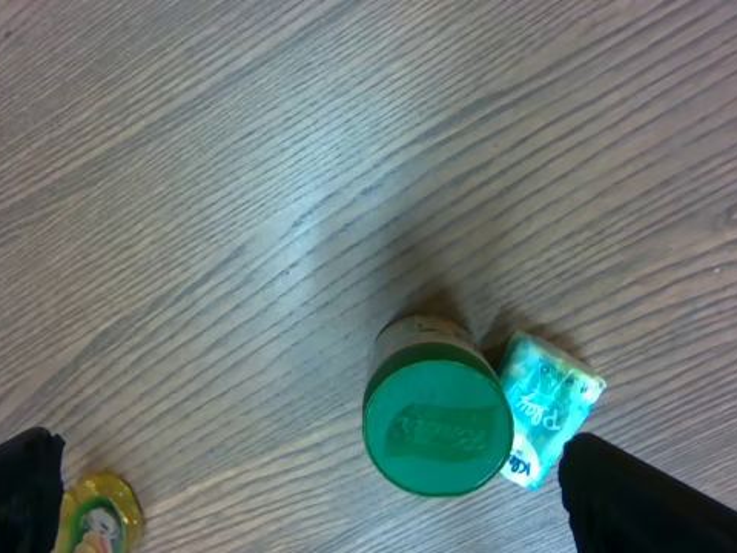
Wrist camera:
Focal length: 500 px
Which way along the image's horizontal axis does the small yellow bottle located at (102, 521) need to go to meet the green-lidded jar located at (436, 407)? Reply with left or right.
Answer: right
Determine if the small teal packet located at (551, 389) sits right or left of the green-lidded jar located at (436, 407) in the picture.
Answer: right
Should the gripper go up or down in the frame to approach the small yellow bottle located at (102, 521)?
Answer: down
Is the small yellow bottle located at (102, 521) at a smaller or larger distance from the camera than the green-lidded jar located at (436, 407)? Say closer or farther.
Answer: farther
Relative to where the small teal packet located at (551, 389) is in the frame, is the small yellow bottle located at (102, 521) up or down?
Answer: down
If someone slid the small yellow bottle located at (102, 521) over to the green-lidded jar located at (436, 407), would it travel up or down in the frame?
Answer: up
